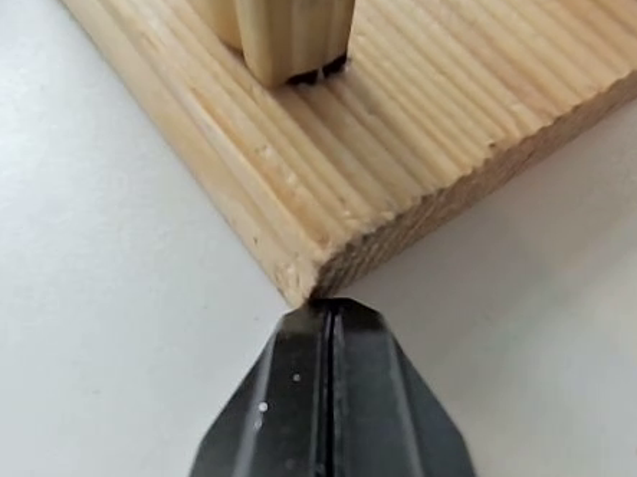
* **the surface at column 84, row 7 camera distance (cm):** 12.1
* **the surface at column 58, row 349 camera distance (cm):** 9.1
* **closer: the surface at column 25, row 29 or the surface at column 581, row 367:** surface at column 581, row 367
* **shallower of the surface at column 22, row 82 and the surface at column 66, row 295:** surface at column 66, row 295
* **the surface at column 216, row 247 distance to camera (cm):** 10.1
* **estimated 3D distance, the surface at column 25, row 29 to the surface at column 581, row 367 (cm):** 16.5
